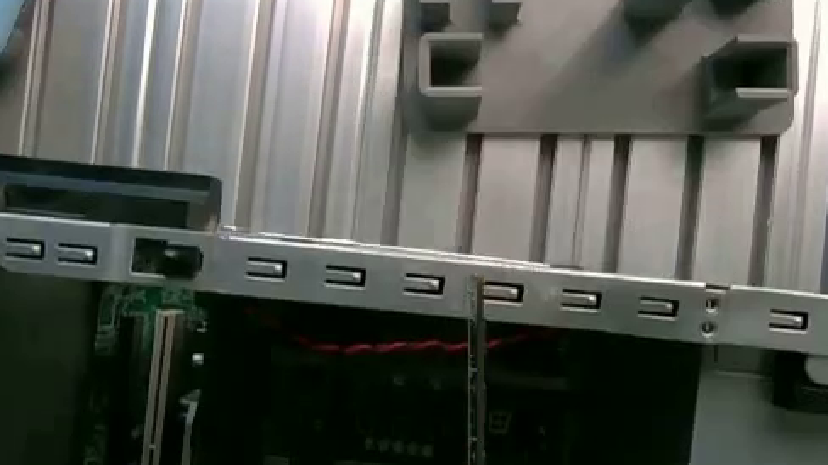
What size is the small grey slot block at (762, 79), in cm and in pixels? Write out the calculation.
True size ≈ 4.4 cm
Edges: (704, 79), (796, 79)
Size in the image = 796 - 704 = 92 px
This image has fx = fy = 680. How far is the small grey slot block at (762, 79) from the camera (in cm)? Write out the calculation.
Depth = focal length * true size / size in the image = 680 * 4.4 / 92 = 32.5 cm
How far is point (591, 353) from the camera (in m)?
0.345
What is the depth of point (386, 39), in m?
0.357
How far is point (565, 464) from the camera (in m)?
0.343
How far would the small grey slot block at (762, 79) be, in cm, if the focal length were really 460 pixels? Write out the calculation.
Depth = focal length * true size / size in the image = 460 * 4.4 / 92 = 22.0 cm
